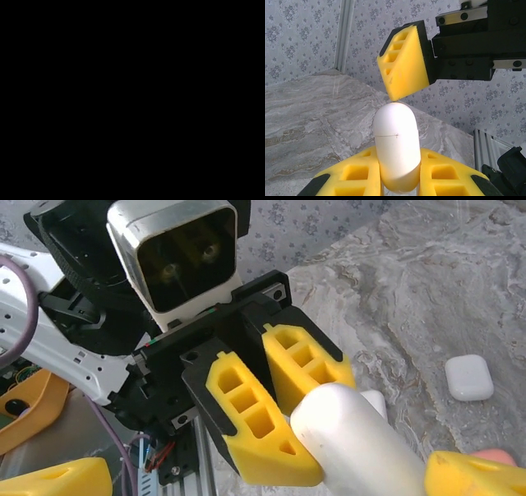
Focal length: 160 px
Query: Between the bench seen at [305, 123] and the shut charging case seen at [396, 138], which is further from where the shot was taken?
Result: the bench
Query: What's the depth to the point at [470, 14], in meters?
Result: 0.133 m
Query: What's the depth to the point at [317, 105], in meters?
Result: 0.520 m
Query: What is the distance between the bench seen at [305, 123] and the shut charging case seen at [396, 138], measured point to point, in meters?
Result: 0.458 m
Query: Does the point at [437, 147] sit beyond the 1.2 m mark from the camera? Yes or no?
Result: no
